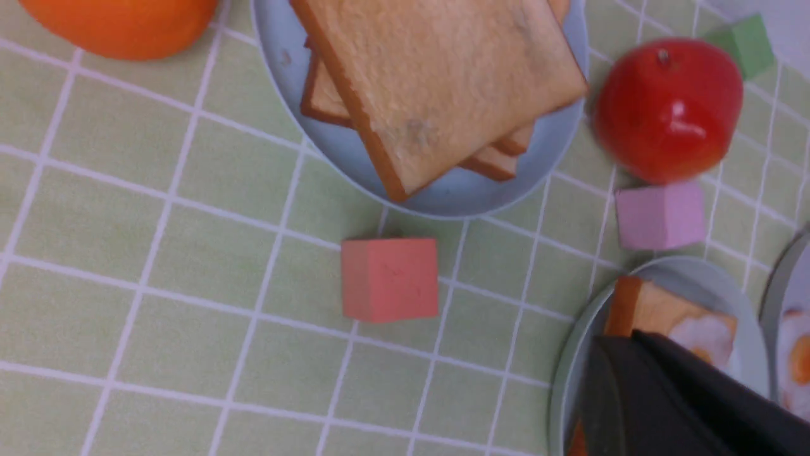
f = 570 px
required jaw opening for the coral cube seen at (389, 266):
4 centimetres
farther from viewpoint the plate seen at (462, 195) vs the toast seen at (451, 70):
the plate
distance from camera to the coral cube seen at (389, 266):
25 centimetres
3D distance between the coral cube seen at (389, 266) and the plate seen at (462, 195):
7 centimetres
